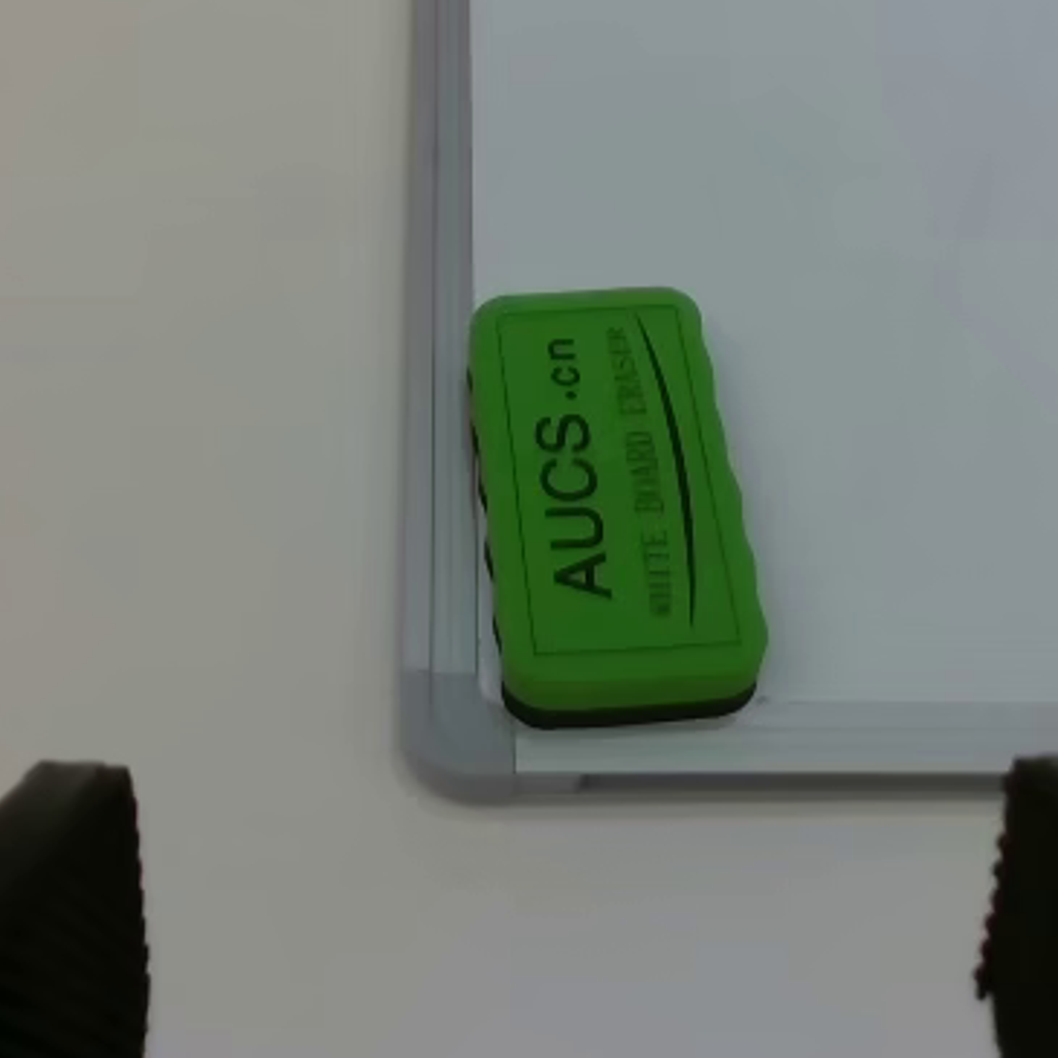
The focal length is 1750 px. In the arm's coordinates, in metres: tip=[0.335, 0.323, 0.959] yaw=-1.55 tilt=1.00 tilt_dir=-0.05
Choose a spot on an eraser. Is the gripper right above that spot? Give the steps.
Eraser: at (618, 508)
Going straight down, the gripper lands: below the picture
Error right in the picture ~ 0.045 m
Error up in the picture ~ 0.164 m
Picture right, in the arm's axes = (cos(yaw), sin(yaw)) = (cos(-1.55), sin(-1.55)) = (0.021, -1.000)
Picture up, in the arm's axes = (-sin(yaw), cos(yaw)) = (1.000, 0.021)
Move = error right * picture right + error up * picture up = 0.045 * (0.021, -1.000) + 0.164 * (1.000, 0.021) = (0.165, -0.042) m
Target = tip + move = (0.335, 0.323) + (0.165, -0.042) = (0.500, 0.281) m
Distance to move = sqrt(0.165**2 + (-0.042)**2) = 0.170 m
Lined up (within 0.02 m)? 0.170 >= 0.02, so no
